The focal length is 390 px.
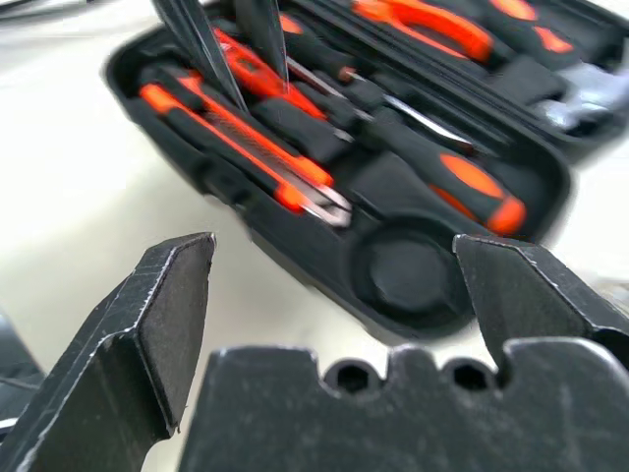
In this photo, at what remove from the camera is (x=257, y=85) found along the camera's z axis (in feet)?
0.739

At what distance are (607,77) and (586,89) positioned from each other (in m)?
0.019

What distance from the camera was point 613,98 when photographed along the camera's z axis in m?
0.216

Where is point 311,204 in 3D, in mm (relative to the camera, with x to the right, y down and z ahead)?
(-1, -14, 183)

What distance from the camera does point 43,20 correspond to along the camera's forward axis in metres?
0.279

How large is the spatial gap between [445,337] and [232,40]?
21.1cm

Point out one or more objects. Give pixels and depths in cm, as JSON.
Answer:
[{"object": "orange utility knife", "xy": [245, 147], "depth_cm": 19.9}]

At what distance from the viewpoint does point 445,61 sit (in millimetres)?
225

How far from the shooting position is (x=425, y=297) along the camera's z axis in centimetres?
16.1

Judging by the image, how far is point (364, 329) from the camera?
0.545 feet

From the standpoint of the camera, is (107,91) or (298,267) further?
(107,91)

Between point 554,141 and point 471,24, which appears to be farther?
point 471,24

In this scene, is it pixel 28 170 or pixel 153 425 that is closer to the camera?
pixel 153 425

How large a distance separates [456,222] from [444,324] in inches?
2.02

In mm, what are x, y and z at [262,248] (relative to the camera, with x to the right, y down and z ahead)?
(-23, 7, 182)

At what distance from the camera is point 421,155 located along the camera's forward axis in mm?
195

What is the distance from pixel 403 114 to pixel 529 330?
17.3 centimetres

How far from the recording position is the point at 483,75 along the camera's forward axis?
0.225 metres
